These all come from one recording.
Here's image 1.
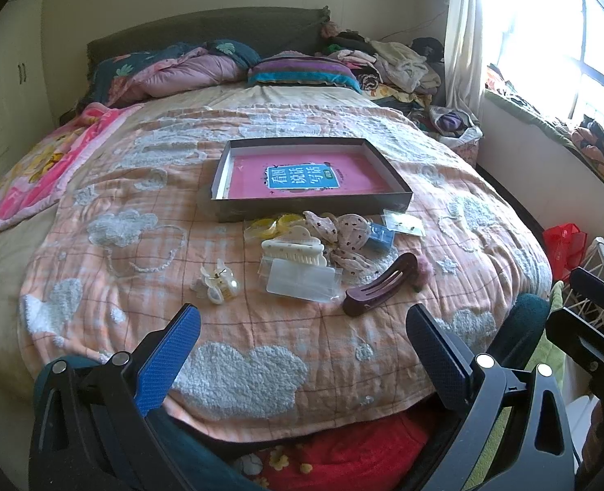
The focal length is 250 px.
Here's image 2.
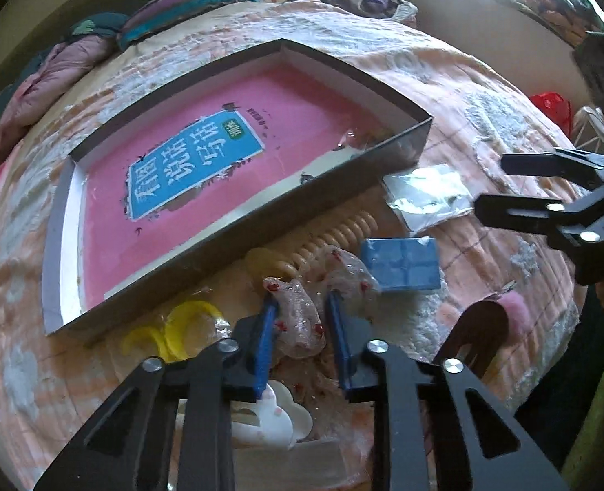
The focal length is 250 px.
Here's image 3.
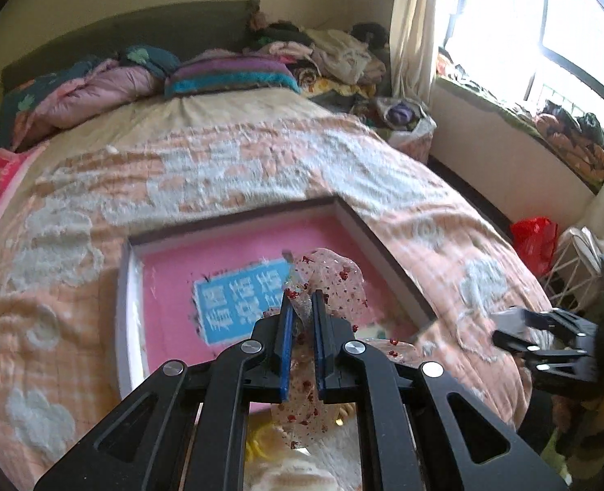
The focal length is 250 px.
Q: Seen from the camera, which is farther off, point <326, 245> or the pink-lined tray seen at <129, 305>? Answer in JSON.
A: {"value": "point <326, 245>"}
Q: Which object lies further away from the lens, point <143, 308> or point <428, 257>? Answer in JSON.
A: {"value": "point <428, 257>"}
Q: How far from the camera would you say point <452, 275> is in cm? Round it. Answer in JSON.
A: {"value_cm": 32}
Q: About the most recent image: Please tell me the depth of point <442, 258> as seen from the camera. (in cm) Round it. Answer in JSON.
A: {"value_cm": 35}
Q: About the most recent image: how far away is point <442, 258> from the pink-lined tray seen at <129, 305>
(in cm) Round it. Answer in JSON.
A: {"value_cm": 43}
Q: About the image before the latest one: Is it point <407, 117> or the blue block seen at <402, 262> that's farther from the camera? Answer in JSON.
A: {"value": "point <407, 117>"}
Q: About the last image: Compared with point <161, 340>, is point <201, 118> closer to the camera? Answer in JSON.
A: {"value": false}
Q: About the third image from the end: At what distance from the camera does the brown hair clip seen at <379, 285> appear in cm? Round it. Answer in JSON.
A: {"value_cm": 28}
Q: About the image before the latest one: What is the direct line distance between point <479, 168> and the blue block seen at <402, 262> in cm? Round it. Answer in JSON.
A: {"value_cm": 13}
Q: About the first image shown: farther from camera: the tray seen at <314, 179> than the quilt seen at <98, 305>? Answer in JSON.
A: {"value": true}
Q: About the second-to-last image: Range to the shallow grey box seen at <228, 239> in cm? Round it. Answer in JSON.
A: {"value_cm": 12}
